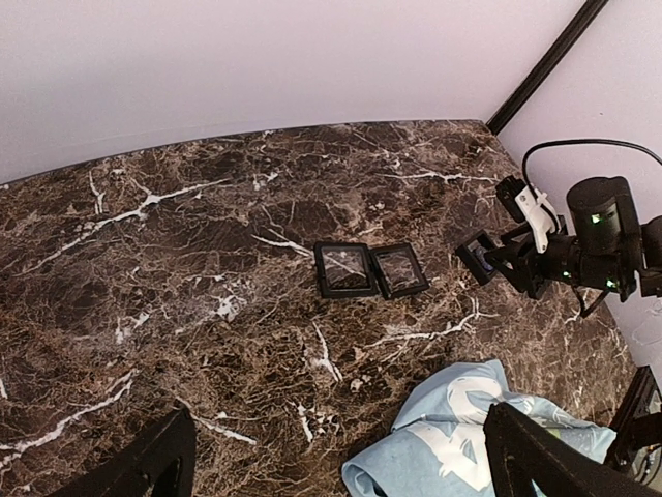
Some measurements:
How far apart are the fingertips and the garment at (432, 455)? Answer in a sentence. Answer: Measured at the fingertips, my distance to the garment at (432, 455) is 277 millimetres.
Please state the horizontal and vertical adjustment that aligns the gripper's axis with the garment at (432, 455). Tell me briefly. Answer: Move 103 millimetres right and 223 millimetres down.
